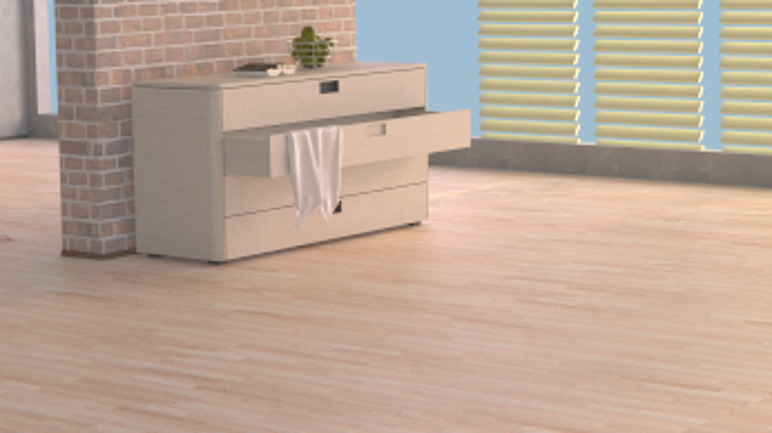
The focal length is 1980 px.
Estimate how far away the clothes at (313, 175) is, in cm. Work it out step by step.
Opposite edges: (312, 129), (324, 221)
Physical size: about 31.4 cm
Apparent size = sqrt((324 - 312)^2 + (221 - 129)^2) = 93 px
Depth = focal length * physical size / apparent size = 1980 * 31.4 / 93 = 668.5 cm
